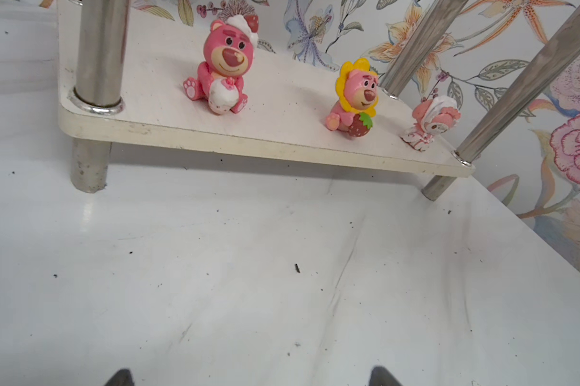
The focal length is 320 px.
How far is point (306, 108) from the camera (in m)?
0.338
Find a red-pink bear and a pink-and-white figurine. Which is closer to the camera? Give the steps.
Red-pink bear: at (217, 84), depth ≈ 23.3 cm
Pink-and-white figurine: at (437, 116), depth ≈ 36.2 cm
Comparison: 23.3 < 36.2
Answer: red-pink bear
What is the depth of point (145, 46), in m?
0.280
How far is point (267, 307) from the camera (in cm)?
22.9
